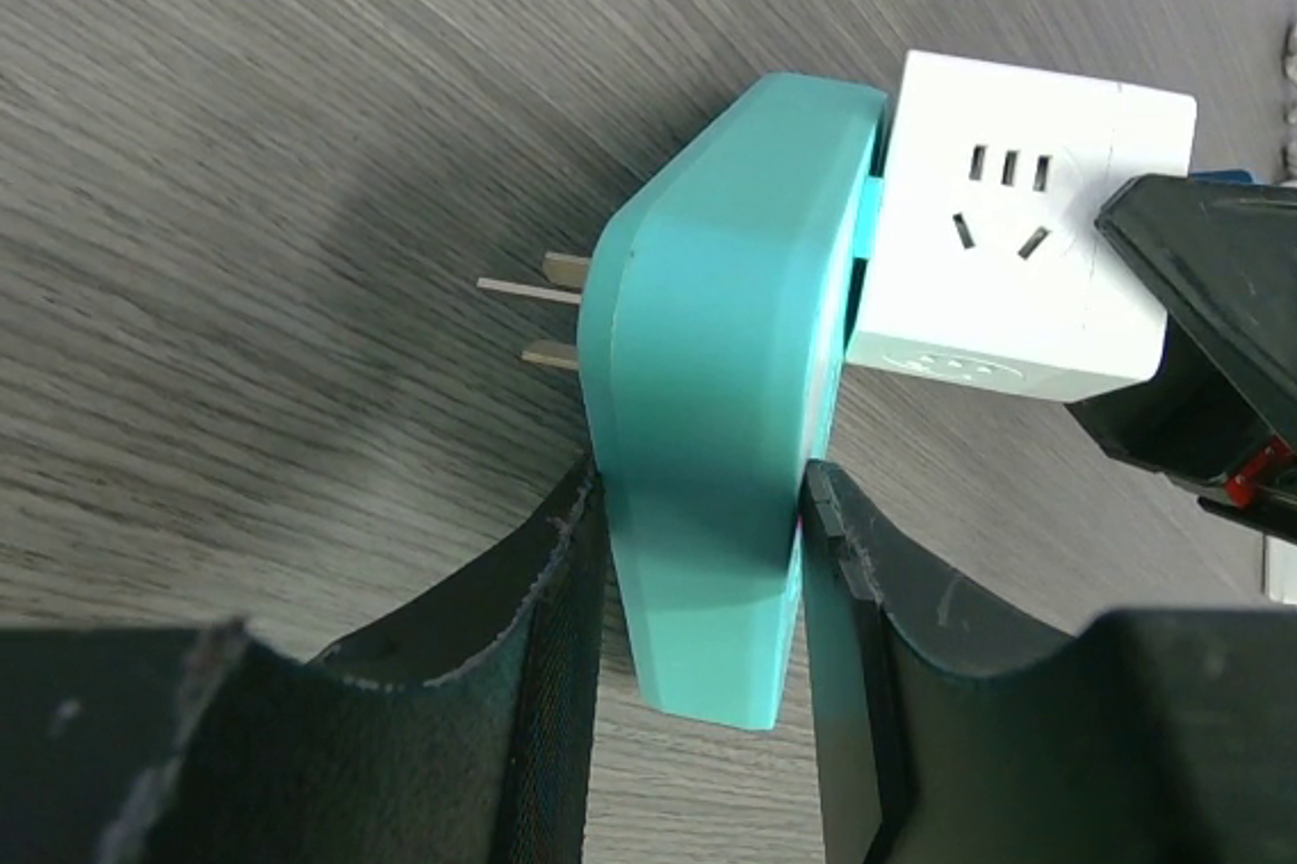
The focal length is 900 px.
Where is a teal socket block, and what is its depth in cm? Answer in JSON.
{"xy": [716, 297], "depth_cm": 12.0}
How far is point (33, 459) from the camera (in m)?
0.126
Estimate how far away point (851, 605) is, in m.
0.090
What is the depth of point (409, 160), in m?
0.163
